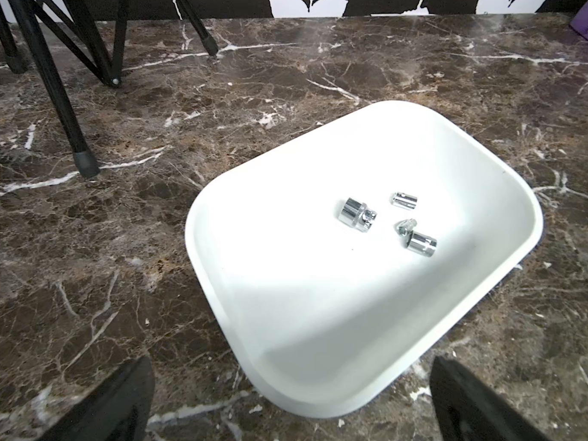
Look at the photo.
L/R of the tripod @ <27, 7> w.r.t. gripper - left
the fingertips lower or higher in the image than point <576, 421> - higher
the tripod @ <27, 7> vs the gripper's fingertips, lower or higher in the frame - higher
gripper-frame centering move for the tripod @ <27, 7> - left 203 millimeters, up 118 millimeters
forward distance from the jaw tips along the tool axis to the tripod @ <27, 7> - 197 millimeters
